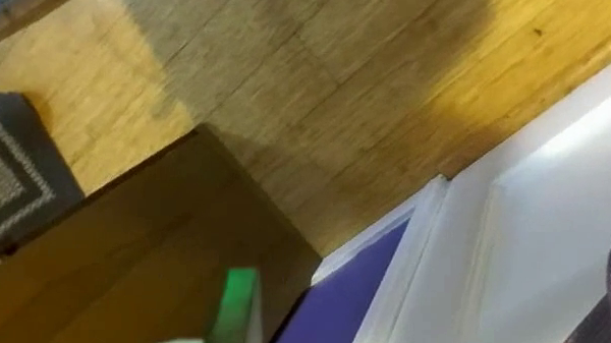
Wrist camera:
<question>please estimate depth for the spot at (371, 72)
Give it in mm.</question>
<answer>Looks like 1569 mm.</answer>
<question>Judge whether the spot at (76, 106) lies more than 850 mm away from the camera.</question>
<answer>Yes</answer>
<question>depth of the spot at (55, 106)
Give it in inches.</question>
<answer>Roughly 72.6 in.</answer>
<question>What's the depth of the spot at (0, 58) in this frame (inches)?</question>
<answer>Depth: 72.6 in.</answer>
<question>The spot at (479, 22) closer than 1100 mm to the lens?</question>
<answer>No</answer>
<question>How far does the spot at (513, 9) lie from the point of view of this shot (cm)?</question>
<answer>That's 143.2 cm.</answer>
